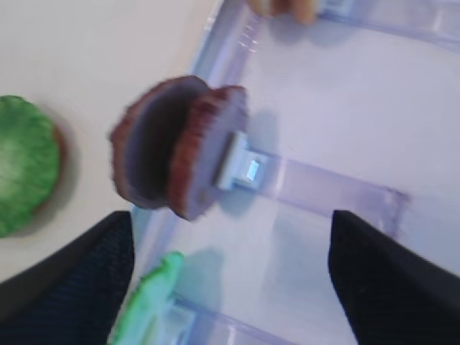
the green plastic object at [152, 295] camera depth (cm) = 19.9
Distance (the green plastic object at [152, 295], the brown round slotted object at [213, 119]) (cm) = 10.5
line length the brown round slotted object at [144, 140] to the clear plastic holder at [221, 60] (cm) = 11.9
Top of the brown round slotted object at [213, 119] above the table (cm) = 9.6
